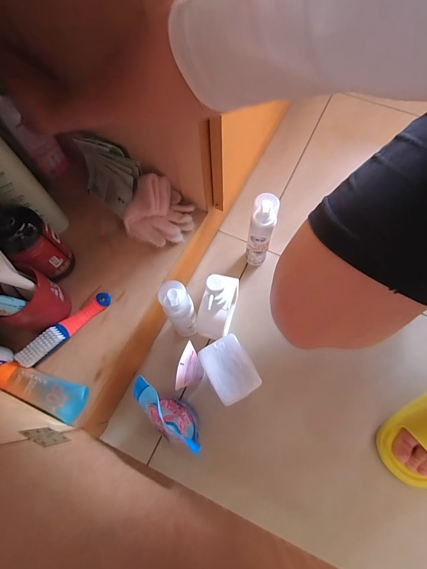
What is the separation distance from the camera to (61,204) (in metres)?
0.55

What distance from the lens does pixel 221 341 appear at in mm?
376

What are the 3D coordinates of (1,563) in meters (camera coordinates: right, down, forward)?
(-0.107, 0.142, 0.147)

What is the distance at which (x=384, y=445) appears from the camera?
1.576 feet

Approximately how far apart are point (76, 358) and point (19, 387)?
79 millimetres

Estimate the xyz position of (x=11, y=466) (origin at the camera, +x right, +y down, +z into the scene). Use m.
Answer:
(-0.168, 0.152, 0.242)

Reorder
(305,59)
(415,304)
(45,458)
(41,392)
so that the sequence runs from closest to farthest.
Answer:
(305,59) → (45,458) → (415,304) → (41,392)

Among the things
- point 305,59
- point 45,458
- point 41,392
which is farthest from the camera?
point 41,392

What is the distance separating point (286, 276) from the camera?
382mm

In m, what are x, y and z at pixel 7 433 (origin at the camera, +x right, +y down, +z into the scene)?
(-0.214, 0.155, 0.302)

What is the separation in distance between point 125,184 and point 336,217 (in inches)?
14.35

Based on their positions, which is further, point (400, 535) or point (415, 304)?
point (400, 535)

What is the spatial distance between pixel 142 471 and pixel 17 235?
1.151ft

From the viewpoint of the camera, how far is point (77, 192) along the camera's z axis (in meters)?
0.56

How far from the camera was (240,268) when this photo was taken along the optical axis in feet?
2.07

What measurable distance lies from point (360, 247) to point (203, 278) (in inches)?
14.36

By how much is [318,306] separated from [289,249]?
105mm

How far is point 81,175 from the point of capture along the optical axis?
58.5 centimetres

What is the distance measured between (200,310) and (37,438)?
27.5 centimetres

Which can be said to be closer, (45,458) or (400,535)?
(45,458)

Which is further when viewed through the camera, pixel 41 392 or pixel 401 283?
pixel 41 392

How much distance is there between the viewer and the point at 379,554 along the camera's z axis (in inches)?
17.77

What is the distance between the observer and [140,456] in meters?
0.50
